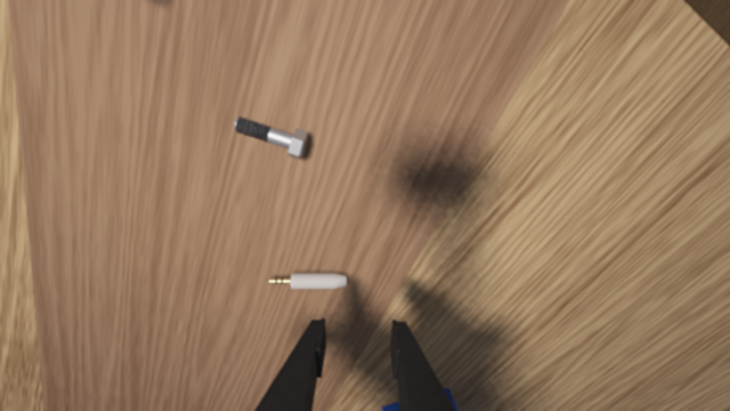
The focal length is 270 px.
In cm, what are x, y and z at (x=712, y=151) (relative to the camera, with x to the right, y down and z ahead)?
(18.7, -2.9, 14.4)

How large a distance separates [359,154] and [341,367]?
0.536 feet

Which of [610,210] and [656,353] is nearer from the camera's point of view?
[610,210]

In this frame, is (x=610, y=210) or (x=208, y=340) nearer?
(x=610, y=210)

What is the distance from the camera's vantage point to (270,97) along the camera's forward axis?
0.412 feet

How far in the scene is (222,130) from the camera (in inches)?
5.15

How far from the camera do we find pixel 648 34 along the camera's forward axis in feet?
0.396

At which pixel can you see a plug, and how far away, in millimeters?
(311,280), 159 millimeters

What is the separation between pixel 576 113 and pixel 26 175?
0.280 m

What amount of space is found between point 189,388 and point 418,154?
245 mm

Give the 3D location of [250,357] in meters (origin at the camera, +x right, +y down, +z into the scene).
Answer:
(-0.084, 0.112, 0.196)

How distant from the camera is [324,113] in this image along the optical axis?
129mm

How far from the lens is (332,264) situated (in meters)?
0.165

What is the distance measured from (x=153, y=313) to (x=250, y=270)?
0.076m

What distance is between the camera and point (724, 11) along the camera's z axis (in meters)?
0.674

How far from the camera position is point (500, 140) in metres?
0.138

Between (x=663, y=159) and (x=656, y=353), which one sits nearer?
(x=663, y=159)

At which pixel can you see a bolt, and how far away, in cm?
[274,136], 12.3 cm

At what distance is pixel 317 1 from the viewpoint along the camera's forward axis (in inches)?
4.38
